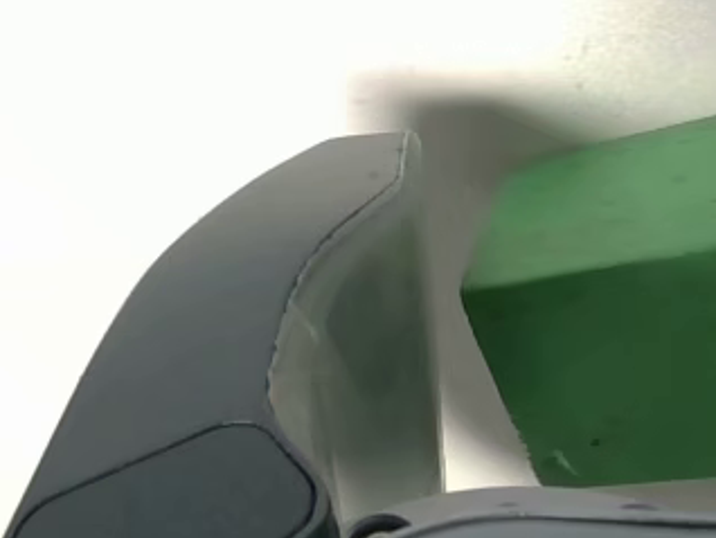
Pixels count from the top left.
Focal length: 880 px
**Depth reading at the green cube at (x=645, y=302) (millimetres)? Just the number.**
114

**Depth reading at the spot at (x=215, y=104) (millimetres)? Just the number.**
169

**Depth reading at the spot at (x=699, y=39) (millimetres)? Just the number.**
131

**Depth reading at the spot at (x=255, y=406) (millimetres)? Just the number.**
77

